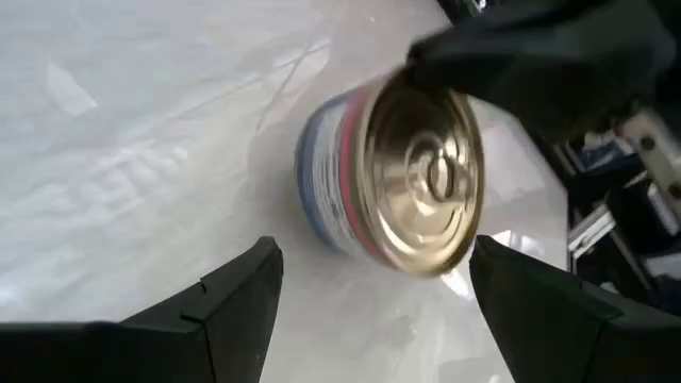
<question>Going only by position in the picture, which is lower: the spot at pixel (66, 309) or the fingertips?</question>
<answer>the spot at pixel (66, 309)</answer>
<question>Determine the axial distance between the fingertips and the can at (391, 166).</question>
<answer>2.7 centimetres</answer>
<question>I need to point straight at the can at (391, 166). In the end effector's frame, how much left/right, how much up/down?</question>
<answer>0.7 centimetres to the right, 2.2 centimetres up</answer>
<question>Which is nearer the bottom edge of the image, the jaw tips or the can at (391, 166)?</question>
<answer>the jaw tips</answer>
